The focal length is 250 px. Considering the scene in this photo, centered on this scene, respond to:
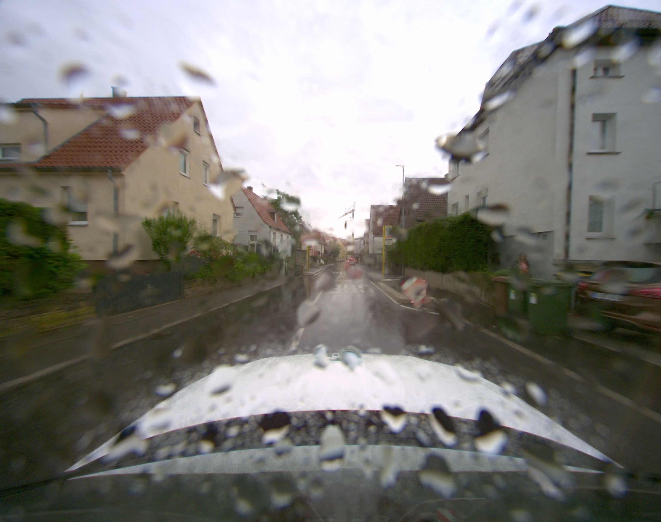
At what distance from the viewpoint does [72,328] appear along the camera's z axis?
5.22m

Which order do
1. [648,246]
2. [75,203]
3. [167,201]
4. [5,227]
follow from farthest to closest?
[167,201] → [75,203] → [648,246] → [5,227]

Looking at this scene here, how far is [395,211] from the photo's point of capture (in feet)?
137

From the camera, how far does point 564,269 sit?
777 cm

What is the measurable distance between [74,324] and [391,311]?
8.02m

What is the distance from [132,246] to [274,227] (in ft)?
57.9

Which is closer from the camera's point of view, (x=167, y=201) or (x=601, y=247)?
(x=601, y=247)

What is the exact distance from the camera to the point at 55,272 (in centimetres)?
519

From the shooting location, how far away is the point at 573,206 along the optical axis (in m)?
7.85

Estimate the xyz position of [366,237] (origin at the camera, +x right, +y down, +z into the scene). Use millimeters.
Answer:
(6714, -4788, 53666)

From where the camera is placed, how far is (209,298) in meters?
9.43

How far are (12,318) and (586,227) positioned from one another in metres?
14.6

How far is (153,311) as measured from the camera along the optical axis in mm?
6993

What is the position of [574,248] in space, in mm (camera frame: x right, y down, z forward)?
(7610, -351, 7871)

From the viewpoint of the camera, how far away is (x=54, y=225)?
5335 mm

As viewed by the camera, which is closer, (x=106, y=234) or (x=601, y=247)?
(x=601, y=247)

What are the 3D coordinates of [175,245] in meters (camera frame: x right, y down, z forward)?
(-6.17, -0.54, 9.53)

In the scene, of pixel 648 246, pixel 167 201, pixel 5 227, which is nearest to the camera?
pixel 5 227

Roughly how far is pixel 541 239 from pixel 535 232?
323 millimetres

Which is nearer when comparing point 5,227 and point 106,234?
point 5,227

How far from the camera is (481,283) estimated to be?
7937 millimetres

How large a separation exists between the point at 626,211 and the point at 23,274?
1549 cm

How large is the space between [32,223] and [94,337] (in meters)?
2.50
